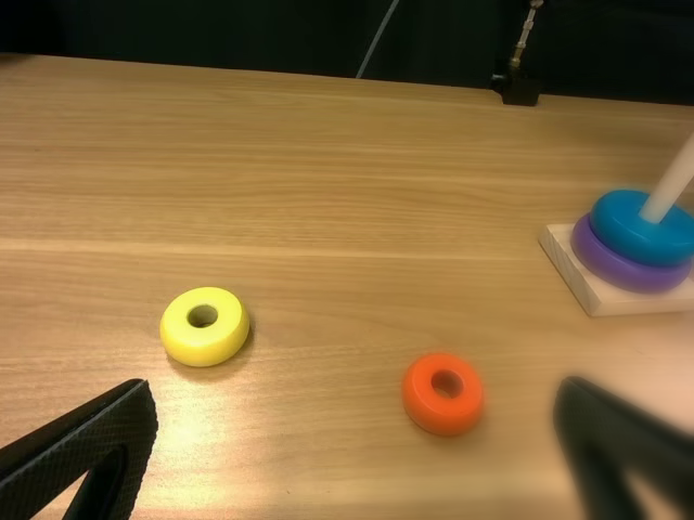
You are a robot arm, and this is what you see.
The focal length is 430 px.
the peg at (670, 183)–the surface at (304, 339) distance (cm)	24.6
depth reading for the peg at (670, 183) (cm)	26.1
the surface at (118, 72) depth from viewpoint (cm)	51.1
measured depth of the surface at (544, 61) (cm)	67.4
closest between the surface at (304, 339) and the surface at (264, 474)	surface at (264, 474)
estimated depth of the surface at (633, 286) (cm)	27.7
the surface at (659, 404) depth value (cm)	24.5
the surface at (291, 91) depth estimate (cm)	51.9
